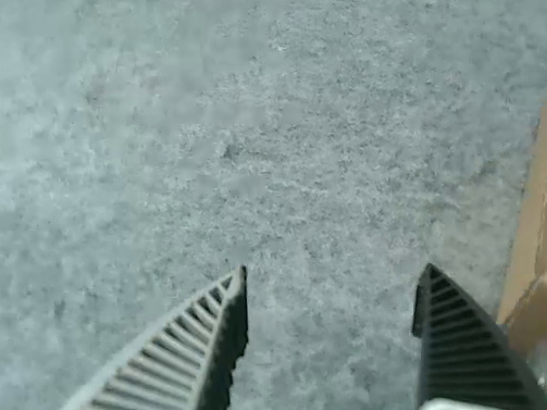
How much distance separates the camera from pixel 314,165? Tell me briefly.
In camera coordinates, pixel 314,165 has a depth of 291 mm.
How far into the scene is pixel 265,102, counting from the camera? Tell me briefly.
In camera coordinates, pixel 265,102 has a depth of 323 mm.
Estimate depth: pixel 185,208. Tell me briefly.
From the viewpoint of this photo, pixel 185,208 is 279 mm away.
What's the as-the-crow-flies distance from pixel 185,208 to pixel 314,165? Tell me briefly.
A string stretched from pixel 185,208 to pixel 314,165 would measure 79 mm.
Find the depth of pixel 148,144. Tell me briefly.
In this image, the depth of pixel 148,144 is roughly 306 mm.
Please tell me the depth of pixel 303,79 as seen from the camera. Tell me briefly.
Relative to the camera, pixel 303,79 sits at a depth of 336 mm.
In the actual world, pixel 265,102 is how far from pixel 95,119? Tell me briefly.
The distance of pixel 265,102 from pixel 95,119 is about 110 mm.
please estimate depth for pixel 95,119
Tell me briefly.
The distance between the lens and pixel 95,119 is 321 mm.
